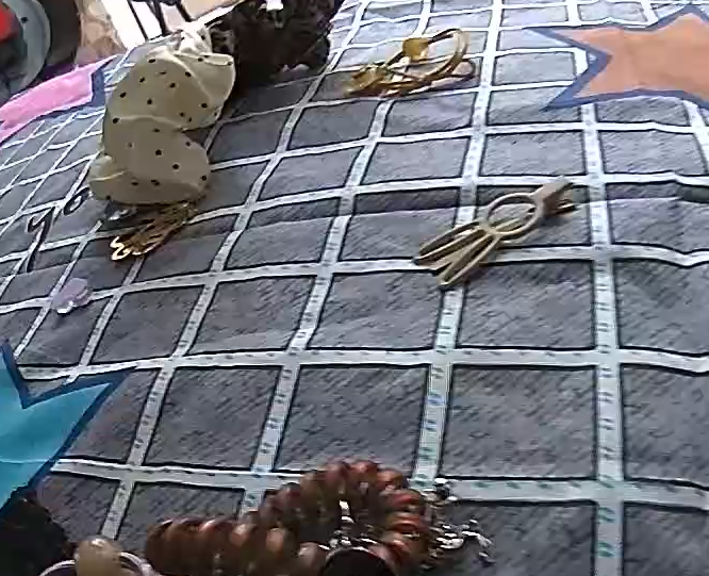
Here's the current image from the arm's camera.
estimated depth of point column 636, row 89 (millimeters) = 252
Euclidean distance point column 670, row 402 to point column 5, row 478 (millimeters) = 202
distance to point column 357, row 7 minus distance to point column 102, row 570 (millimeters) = 276
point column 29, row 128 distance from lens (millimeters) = 475
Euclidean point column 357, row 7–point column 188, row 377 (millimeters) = 314
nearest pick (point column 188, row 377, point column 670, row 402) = point column 670, row 402
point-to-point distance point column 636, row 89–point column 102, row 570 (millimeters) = 260
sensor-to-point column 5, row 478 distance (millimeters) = 191
